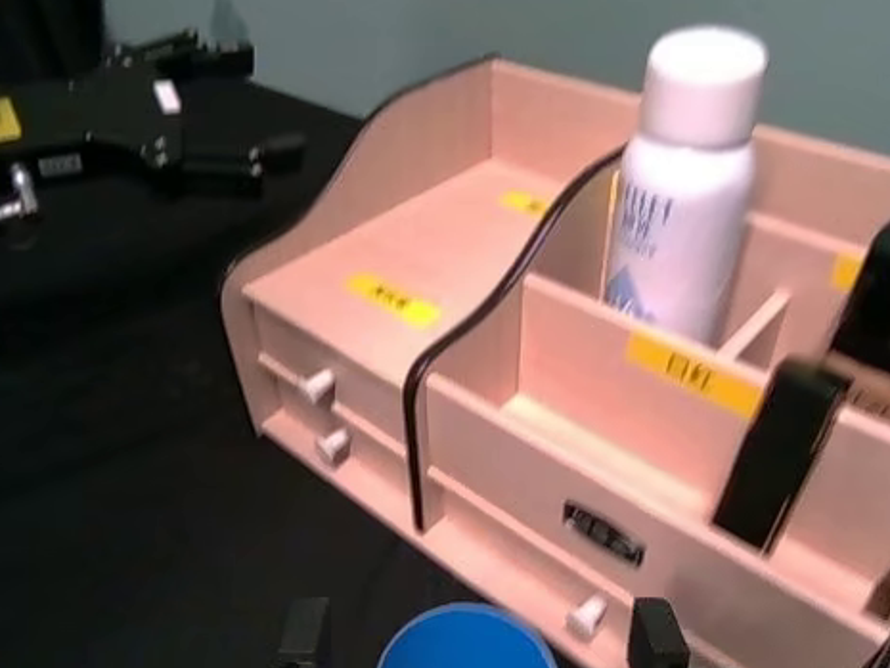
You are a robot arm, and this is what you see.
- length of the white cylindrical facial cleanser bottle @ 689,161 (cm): 9.9
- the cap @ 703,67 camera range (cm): 21.9
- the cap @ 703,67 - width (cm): 3.4
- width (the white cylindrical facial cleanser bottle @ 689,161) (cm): 4.1
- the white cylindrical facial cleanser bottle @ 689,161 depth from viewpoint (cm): 23.2
